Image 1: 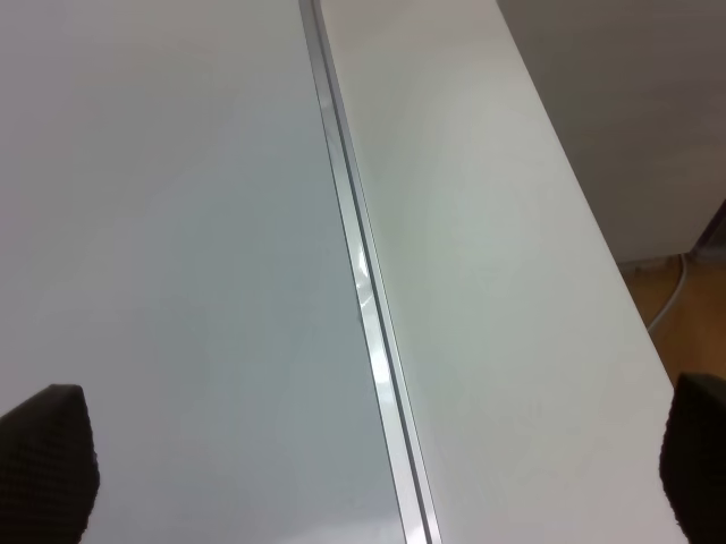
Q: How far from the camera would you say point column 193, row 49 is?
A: 56.2 cm.
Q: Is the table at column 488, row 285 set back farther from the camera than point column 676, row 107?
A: No.
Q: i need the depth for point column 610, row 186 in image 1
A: 106.7 cm.
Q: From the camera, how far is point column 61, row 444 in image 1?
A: 10.6 cm.
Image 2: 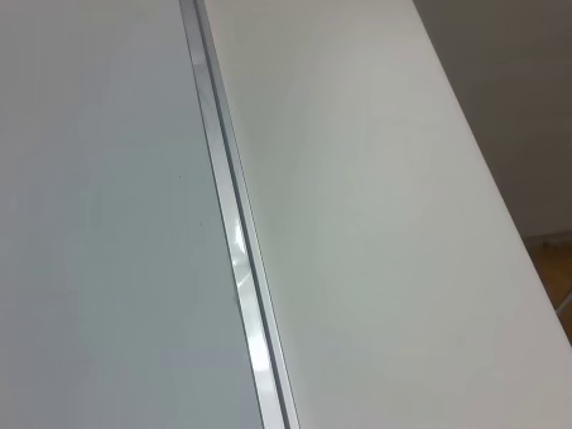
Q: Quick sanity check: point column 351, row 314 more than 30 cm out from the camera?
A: Yes.
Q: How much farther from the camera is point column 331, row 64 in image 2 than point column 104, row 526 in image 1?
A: 21.0 cm.
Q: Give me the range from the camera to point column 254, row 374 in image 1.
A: 37.7 cm.
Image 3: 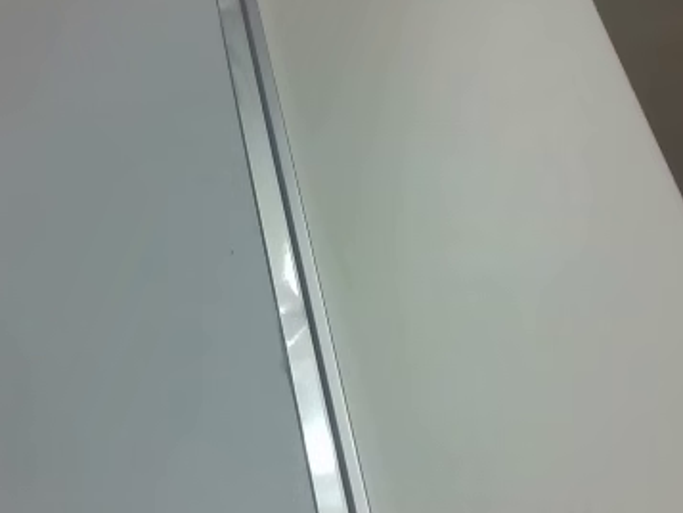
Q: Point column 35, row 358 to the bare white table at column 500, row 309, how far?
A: 16.5 cm.
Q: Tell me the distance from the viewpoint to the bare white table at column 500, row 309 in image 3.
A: 42.2 cm.
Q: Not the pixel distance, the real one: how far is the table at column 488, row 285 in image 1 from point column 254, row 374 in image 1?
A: 15.0 cm.
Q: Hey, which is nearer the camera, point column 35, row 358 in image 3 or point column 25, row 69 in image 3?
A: Point column 35, row 358 in image 3.
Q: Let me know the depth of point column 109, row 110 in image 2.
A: 48.9 cm.
